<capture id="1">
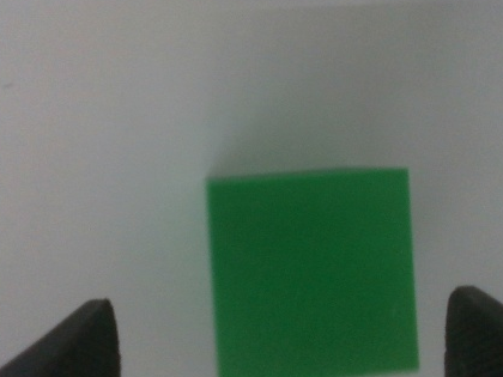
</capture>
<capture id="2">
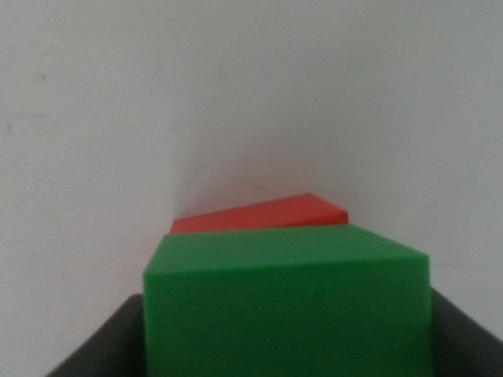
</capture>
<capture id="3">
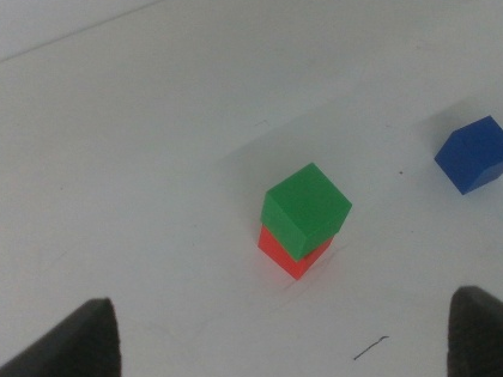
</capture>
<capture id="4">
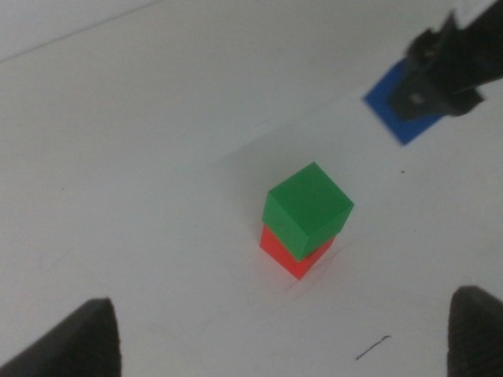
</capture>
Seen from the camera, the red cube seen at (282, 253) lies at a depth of 47 centimeters.
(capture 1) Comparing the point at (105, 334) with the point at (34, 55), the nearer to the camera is the point at (105, 334).
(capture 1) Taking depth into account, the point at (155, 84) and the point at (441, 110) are 10 centimeters apart.
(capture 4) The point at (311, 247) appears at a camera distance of 43 centimeters.
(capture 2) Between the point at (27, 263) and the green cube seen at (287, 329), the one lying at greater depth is the point at (27, 263).
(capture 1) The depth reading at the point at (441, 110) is 19 centimeters.
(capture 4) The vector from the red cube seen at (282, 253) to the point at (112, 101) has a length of 27 centimeters.
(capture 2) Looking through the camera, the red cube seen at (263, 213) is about 18 centimeters away.
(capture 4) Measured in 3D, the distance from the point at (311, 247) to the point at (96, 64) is 36 centimeters.
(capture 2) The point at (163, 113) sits 18 centimeters from the camera.
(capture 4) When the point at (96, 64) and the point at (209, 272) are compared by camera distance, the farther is the point at (96, 64).
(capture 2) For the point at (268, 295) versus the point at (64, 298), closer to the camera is the point at (268, 295).
